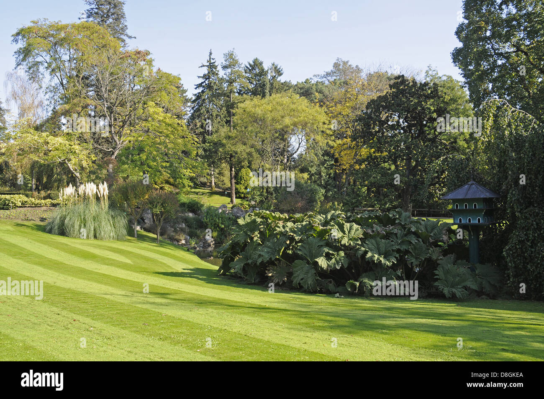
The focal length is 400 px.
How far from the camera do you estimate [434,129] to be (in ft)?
80.1

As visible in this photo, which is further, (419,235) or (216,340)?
(419,235)

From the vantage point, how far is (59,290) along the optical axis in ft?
27.0

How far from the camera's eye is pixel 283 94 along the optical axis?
132 ft

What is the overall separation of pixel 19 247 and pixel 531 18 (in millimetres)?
27356

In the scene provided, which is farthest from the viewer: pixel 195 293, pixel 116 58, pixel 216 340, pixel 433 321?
pixel 116 58

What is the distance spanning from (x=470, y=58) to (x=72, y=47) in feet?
101

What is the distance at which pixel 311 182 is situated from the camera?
3897 cm

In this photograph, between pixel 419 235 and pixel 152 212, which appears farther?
pixel 152 212

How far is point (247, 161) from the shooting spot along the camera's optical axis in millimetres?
40219

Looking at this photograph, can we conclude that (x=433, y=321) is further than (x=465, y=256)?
No

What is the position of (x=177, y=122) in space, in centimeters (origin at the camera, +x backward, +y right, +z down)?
(-3077, -731, -597)

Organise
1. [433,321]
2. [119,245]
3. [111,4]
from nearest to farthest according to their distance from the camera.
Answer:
1. [433,321]
2. [119,245]
3. [111,4]

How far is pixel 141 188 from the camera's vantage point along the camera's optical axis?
20.7m

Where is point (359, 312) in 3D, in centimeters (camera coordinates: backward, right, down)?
(-729, 160, 207)

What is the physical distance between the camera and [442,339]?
5.32 metres

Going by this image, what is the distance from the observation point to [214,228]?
27516 millimetres

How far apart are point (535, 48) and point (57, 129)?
35.2 metres

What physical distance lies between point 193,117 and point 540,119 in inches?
1892

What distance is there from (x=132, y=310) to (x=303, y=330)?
295cm

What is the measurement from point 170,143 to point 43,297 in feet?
76.8

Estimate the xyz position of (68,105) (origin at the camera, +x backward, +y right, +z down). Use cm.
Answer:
(-3238, -1648, -764)

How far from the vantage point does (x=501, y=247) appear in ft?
35.7
